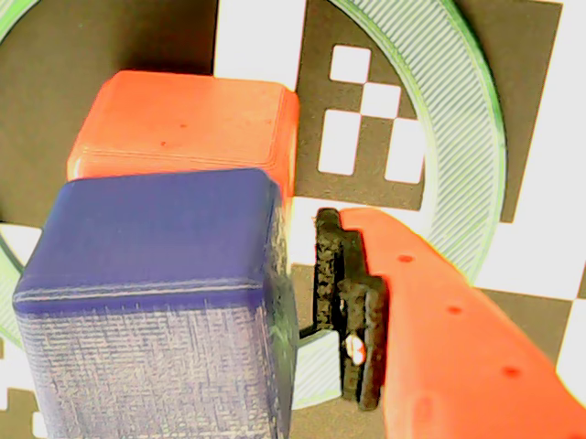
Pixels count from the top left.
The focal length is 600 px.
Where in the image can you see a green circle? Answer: 458,137
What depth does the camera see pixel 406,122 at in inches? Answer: 7.9 in
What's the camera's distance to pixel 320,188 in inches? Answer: 8.4 in
